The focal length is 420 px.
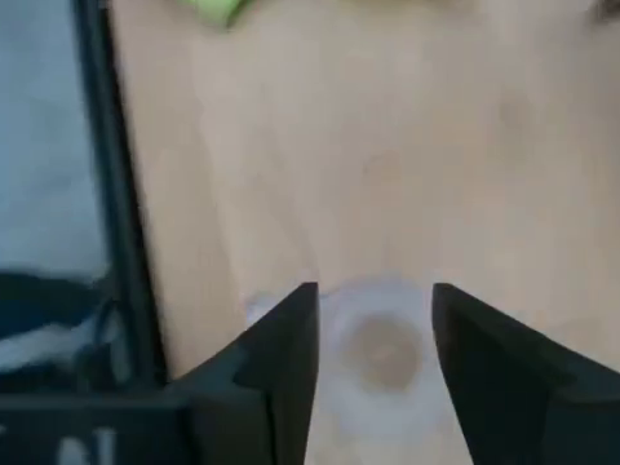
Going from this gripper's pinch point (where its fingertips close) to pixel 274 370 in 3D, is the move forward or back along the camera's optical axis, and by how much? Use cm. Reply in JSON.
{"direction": "back", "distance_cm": 4.2}

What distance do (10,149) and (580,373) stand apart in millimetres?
338

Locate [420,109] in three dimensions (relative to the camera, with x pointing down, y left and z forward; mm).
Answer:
(-70, -63, 235)

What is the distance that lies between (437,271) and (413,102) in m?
0.097

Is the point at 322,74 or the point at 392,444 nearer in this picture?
the point at 392,444

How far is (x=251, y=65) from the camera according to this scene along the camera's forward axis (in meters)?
0.261

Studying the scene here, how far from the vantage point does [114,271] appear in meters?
0.255

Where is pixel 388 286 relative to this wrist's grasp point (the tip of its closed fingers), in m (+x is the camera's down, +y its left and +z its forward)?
(0.011, -0.024, 0.115)

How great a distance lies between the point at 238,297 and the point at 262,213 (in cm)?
5.0

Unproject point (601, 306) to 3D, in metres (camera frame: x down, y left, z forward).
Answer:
(0.037, -0.146, 0.200)

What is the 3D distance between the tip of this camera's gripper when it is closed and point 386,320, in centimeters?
11.8

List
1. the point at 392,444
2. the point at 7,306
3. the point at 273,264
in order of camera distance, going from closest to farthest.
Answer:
1. the point at 392,444
2. the point at 273,264
3. the point at 7,306

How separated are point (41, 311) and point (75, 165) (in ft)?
0.301

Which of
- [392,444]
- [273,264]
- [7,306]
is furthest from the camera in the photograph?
[7,306]

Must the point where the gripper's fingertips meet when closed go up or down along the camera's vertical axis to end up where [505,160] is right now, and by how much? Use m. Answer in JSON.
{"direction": "up", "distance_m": 0.057}

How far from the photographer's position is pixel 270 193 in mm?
246

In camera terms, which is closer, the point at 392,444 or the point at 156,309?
the point at 392,444

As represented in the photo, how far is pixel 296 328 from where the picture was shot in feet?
0.267

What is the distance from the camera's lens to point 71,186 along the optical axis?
0.273 metres

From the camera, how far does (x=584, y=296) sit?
0.202 metres

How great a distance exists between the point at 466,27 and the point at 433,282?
0.488ft

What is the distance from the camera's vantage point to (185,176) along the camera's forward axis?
0.259m

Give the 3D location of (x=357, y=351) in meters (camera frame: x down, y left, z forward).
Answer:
(0.063, -0.025, 0.222)

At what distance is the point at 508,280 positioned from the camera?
21.1 cm

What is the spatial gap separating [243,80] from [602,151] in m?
0.208

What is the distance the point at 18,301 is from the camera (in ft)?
0.881

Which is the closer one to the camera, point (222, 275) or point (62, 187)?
point (222, 275)
